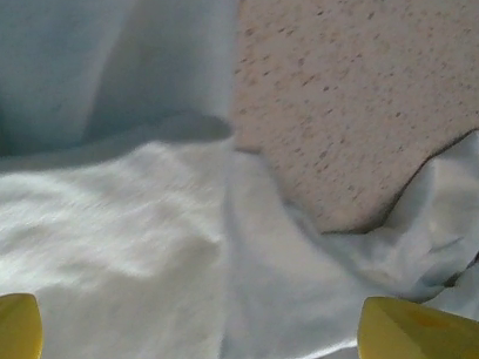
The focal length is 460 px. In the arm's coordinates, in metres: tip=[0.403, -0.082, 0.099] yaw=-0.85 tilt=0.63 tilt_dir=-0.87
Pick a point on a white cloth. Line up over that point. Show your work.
White cloth: pixel (24, 15)
Going straight down, the gripper lands at: (54, 158)
Error right in the image ≈ -0.001 m
Error up in the image ≈ 0.047 m
Image right, in the arm's axes = (cos(yaw), sin(yaw)) = (cos(-0.85), sin(-0.85)) = (0.660, -0.751)
Image up, in the arm's axes = (-sin(yaw), cos(yaw)) = (0.751, 0.660)
Move = error right · image right + error up · image up = -0.001 · (0.660, -0.751) + 0.047 · (0.751, 0.660) = (0.035, 0.032) m
New position = tip + move = (0.403, -0.082) + (0.035, 0.032) = (0.438, -0.050) m
Length of the move = √(0.035² + 0.032²) = 0.047 m
Already lined up (within 0.02 m)? 0.047 ≥ 0.02, so no
